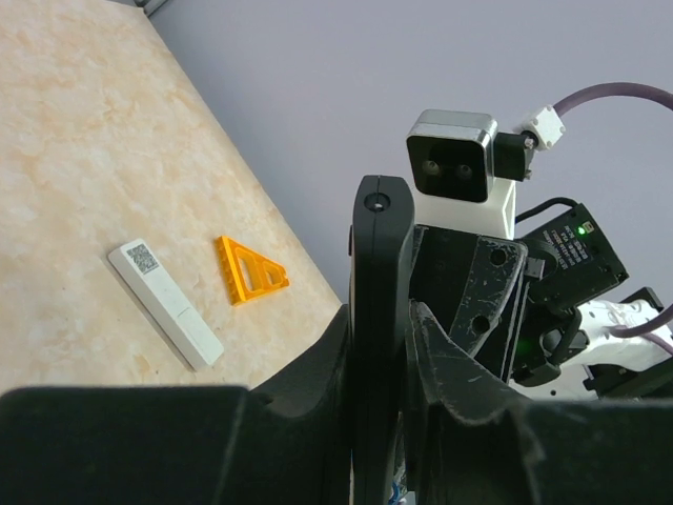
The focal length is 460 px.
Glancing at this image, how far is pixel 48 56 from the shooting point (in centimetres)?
54.4

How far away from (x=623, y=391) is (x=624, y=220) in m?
0.39

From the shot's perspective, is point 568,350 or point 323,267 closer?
point 568,350

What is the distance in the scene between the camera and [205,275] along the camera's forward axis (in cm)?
58.6

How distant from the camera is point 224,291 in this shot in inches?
23.64

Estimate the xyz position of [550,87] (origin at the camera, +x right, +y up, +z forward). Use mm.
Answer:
(349, 270, 706)

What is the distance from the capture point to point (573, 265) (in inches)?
10.51

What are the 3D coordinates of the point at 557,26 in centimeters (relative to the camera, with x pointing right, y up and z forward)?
(34.7, 35.5, 67.4)

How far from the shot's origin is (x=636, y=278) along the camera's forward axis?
77.7cm

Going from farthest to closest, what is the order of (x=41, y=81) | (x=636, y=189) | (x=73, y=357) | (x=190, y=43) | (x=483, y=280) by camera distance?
1. (x=190, y=43)
2. (x=636, y=189)
3. (x=41, y=81)
4. (x=73, y=357)
5. (x=483, y=280)

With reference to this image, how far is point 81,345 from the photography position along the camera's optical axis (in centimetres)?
40.9

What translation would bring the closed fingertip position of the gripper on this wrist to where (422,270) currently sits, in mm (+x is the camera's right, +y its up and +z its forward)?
(27, 10, 79)

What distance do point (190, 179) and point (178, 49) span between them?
31.6cm

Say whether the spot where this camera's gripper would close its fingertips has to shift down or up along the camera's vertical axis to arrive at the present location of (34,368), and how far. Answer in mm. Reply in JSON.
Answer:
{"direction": "down", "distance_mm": 69}

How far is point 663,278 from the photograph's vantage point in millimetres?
770

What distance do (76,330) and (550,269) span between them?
386mm

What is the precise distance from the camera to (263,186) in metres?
0.88

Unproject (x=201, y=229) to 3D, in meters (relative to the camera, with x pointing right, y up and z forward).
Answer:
(-0.176, 0.030, 0.620)

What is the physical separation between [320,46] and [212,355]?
53.9 cm

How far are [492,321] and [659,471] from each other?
6.93 inches

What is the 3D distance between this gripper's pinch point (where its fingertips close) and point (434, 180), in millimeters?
112

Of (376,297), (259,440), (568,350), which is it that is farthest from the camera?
(568,350)

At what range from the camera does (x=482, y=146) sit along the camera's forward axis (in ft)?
0.69

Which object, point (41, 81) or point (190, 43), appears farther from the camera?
point (190, 43)

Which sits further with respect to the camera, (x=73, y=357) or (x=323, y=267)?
(x=323, y=267)

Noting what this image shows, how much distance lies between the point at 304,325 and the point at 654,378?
1.560ft

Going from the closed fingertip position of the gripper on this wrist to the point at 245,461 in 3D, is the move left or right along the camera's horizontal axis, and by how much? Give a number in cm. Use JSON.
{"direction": "left", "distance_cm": 2.4}
